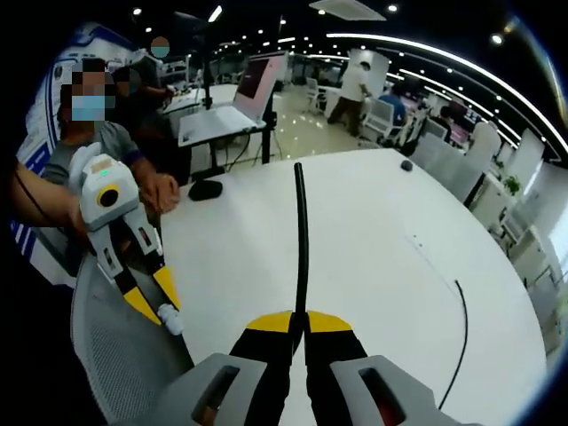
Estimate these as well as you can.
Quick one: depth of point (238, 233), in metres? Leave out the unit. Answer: 0.407
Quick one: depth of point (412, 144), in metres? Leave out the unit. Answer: 1.999
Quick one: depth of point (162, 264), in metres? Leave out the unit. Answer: 0.166
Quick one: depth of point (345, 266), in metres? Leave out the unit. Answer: 0.381
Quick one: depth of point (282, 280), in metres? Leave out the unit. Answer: 0.343
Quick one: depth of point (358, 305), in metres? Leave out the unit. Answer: 0.319
